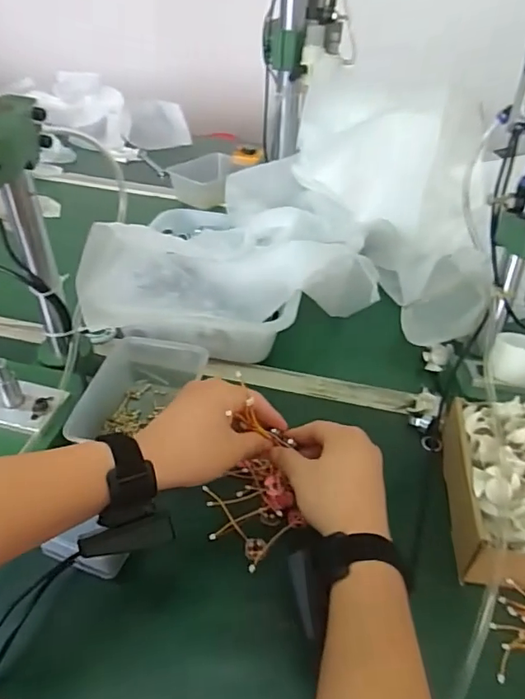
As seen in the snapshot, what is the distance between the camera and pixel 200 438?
0.43m

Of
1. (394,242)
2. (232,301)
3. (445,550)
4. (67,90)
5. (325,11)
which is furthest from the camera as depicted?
(67,90)

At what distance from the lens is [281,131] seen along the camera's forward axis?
1.00 m

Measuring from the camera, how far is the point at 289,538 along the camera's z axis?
1.651ft

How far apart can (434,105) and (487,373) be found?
1.322 ft

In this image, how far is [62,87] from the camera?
4.564 ft

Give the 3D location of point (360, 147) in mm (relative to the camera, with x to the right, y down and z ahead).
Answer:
(155, -316, 821)

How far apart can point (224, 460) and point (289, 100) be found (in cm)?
74.5

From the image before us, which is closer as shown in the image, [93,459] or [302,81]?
[93,459]

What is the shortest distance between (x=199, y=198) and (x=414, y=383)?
62.4 centimetres

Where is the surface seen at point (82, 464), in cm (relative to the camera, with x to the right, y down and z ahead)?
(-12.9, 8.3, 37.9)

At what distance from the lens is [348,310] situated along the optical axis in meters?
0.79

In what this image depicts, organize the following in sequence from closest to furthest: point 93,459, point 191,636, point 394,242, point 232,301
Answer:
point 93,459
point 191,636
point 232,301
point 394,242

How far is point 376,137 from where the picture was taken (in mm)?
802

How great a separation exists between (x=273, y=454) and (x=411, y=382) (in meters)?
0.35

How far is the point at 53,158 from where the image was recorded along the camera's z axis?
49.11 inches

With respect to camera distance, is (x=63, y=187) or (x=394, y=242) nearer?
(x=394, y=242)

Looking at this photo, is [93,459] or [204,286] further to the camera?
[204,286]

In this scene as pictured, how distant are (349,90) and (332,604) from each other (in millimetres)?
772

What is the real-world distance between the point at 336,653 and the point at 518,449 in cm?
29.3

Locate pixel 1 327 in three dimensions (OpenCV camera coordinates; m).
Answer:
(-0.369, -0.031, 0.758)

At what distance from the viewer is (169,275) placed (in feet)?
2.51

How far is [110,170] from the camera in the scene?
1260mm
